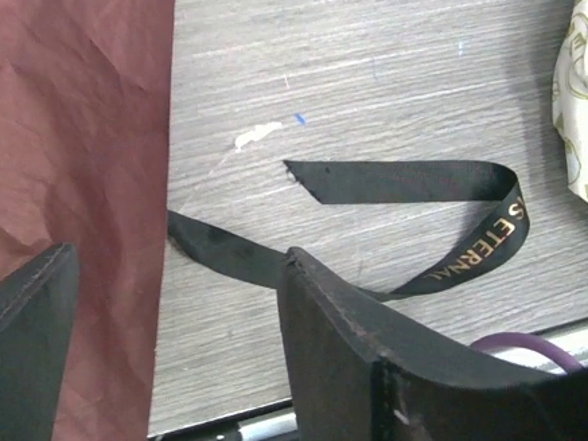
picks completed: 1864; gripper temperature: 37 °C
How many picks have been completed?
1864 picks
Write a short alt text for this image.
A curved black ribbon with gold lettering on a grey wood-grained surface, with dark gripper fingers in front.
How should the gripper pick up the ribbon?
Pinch it gently by its free, cut end.
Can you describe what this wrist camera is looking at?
A black ribbon with gold lettering lies in a loose curve on a grey, wood-grained surface. A reddish-brown sheet covers the left side, and part of a pale patterned item shows at the upper right. Dark gripper fingers reach in from the bottom, near a purple curved piece at the lower right.
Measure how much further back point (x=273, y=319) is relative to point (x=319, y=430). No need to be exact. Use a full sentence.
The additional distance from the camera to point (x=273, y=319), beyond point (x=319, y=430), is 22 cm.
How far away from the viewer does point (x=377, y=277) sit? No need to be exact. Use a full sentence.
Measured from the camera, point (x=377, y=277) is 35 cm away.
